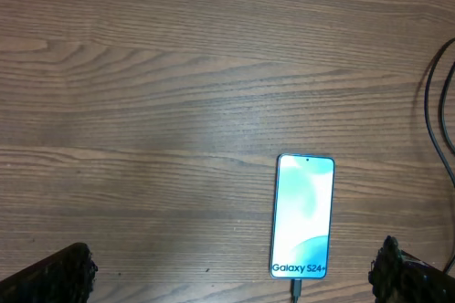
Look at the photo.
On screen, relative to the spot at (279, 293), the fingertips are higher.
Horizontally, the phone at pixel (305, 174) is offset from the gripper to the right.
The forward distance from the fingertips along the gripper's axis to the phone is 0.258 meters.
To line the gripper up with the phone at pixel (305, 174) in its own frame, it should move 0.086 meters right and 0.116 meters down.
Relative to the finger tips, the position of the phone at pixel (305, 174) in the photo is higher.
